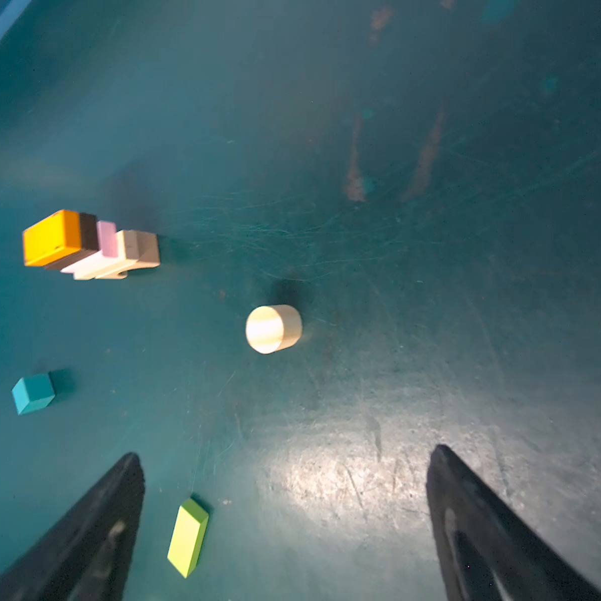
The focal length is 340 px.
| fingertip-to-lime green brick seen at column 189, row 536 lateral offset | 73 mm left. |
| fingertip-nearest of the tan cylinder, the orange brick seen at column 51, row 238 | The tan cylinder. |
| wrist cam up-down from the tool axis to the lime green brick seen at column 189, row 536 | 230 mm down. |
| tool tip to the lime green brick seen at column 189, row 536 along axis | 103 mm. |
